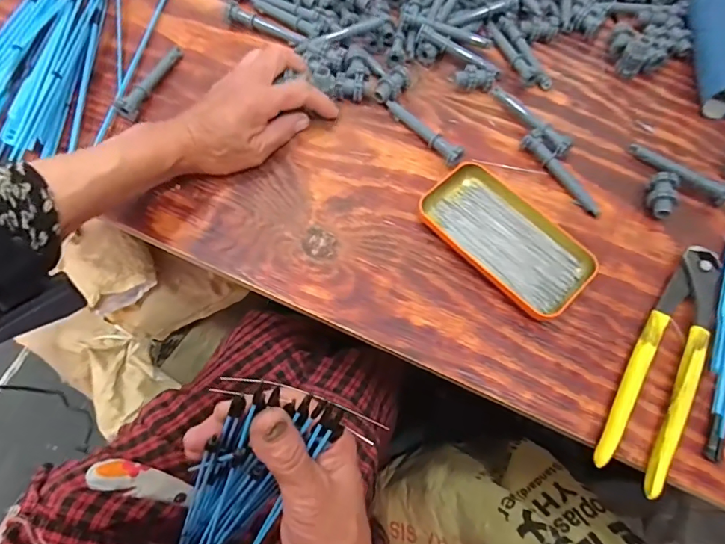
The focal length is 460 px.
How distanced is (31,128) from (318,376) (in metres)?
0.40

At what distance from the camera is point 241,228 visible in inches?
15.61

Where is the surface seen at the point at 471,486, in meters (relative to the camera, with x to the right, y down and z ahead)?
(0.170, 0.335, 0.719)

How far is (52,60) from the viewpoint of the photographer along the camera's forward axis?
0.43 m

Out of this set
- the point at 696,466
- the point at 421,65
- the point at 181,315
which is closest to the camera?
the point at 696,466

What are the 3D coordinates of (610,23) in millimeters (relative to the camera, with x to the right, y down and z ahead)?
(280, -281, 521)

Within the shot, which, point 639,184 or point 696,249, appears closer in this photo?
point 696,249

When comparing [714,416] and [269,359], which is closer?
[714,416]

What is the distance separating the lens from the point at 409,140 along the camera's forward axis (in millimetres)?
445

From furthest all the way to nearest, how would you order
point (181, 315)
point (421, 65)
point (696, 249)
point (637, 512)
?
point (637, 512), point (181, 315), point (421, 65), point (696, 249)

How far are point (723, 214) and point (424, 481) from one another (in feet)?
2.00

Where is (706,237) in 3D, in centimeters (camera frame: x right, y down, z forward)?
(31.4, -3.2, 42.0)

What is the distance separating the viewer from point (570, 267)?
387mm

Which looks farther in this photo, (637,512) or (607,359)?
(637,512)

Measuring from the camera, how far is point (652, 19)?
508 mm

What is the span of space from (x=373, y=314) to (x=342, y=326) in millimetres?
26

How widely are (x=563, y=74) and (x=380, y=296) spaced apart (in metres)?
0.32

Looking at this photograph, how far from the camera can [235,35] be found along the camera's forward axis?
19.74 inches

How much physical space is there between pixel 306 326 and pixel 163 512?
272 millimetres

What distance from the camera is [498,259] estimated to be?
1.276 ft

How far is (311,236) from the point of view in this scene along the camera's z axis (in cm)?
39.4

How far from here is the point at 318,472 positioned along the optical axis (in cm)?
27.0

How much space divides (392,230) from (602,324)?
188mm
